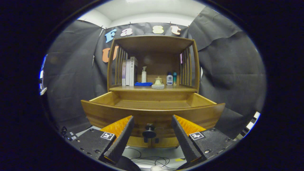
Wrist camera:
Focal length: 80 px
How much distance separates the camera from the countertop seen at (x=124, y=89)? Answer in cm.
The countertop seen at (x=124, y=89) sits about 42.1 cm away.
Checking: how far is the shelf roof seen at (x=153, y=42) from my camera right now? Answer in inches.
18.4 in, roughly.
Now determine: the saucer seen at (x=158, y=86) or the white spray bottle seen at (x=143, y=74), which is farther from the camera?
The white spray bottle lies farther out.
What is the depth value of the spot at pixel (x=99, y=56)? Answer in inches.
35.6 in or so.
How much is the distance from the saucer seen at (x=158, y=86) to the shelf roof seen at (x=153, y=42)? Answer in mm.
Best guess: 366 mm.
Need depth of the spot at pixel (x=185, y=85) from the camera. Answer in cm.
It's about 57.3 cm away.
